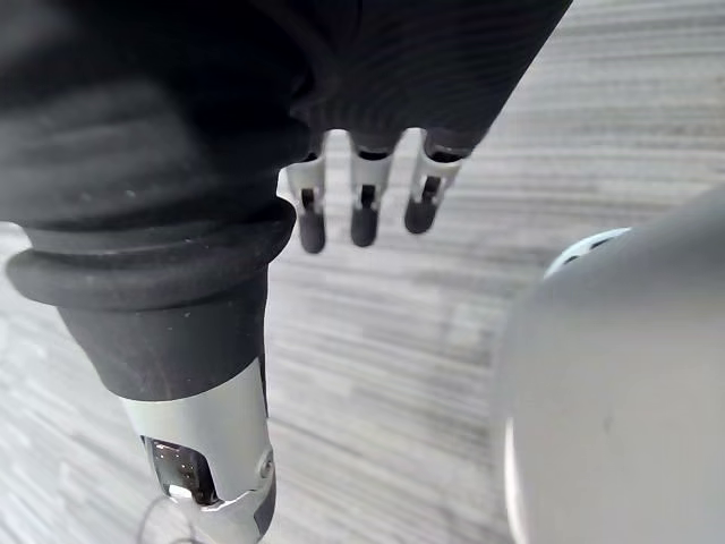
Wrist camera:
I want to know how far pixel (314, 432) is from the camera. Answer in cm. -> about 66.4 cm
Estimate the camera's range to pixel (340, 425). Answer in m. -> about 0.641 m
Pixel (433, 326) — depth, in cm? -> about 57.5 cm
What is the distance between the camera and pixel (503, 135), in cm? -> about 54.6 cm
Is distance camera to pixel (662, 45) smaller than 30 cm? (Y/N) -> N
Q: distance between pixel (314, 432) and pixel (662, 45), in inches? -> about 32.3 in
